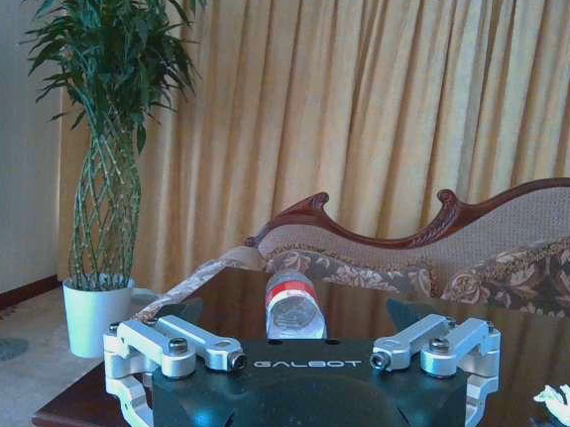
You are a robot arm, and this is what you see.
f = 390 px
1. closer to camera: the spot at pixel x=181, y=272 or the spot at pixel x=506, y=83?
The spot at pixel x=506, y=83.
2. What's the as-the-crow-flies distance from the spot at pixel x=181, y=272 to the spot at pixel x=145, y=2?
~5 feet.
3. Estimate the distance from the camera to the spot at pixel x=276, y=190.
~8 feet.
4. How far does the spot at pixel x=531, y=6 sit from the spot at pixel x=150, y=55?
~7 feet.
